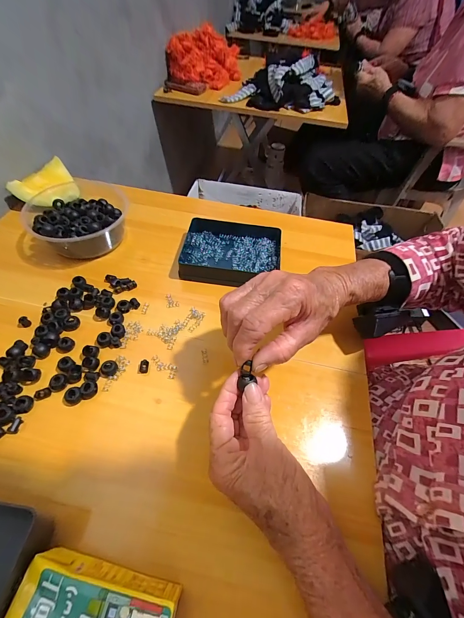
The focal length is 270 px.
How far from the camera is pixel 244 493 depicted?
0.636ft

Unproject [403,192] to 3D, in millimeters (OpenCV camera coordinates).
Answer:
(613, -417, 966)

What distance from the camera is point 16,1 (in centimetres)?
41.4

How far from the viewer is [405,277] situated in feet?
0.975

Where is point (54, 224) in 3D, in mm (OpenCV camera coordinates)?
(-244, -117, 372)

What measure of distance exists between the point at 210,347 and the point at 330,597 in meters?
0.233

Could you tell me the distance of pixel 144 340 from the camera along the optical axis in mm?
340

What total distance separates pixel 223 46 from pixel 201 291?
3.180 feet

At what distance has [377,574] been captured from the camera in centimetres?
22.3

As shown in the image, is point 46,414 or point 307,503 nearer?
point 307,503

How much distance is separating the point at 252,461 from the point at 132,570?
138 mm

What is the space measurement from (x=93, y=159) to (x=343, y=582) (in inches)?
33.50

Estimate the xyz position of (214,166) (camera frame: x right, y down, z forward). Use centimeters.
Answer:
(-9.9, -80.2, 152.2)

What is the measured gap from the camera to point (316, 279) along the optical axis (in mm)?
262

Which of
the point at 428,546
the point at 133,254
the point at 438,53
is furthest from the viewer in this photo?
the point at 438,53

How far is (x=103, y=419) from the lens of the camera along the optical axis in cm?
28.3

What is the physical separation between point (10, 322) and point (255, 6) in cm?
192.8

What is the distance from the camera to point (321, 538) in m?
0.180

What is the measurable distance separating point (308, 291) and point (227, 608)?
0.255 metres

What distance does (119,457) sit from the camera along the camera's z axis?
0.264 metres

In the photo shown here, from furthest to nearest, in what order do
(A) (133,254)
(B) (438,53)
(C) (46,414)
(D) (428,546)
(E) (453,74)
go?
(B) (438,53), (E) (453,74), (A) (133,254), (C) (46,414), (D) (428,546)

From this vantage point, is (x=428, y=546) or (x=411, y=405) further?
(x=411, y=405)

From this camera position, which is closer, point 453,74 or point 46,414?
point 46,414
